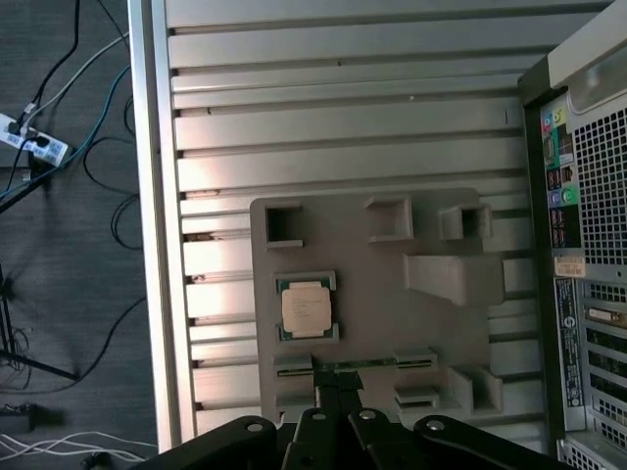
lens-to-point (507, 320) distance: 0.372m
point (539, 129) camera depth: 0.356m
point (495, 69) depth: 0.377m
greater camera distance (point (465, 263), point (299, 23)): point (299, 23)
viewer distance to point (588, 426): 0.354m
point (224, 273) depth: 0.366m
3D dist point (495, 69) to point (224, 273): 0.330m
